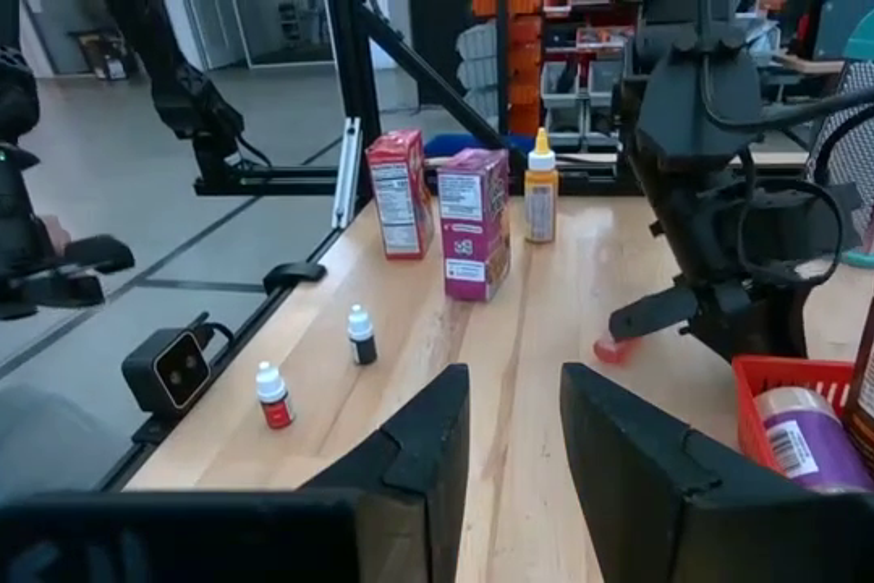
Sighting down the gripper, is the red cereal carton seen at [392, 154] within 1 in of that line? No.
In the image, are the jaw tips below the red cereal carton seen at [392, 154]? Yes.
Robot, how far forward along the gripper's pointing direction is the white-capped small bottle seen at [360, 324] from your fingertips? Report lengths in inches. 10.6 in.
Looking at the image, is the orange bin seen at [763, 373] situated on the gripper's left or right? Right.
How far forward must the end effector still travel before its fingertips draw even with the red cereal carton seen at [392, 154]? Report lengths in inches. 16.6 in.
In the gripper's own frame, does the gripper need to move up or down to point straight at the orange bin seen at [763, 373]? Down.
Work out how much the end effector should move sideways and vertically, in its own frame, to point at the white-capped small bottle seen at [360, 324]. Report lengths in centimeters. 8.8 cm to the left, then 10.6 cm down.
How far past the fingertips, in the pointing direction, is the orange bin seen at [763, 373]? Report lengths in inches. 6.6 in.
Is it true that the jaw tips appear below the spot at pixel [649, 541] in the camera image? No.
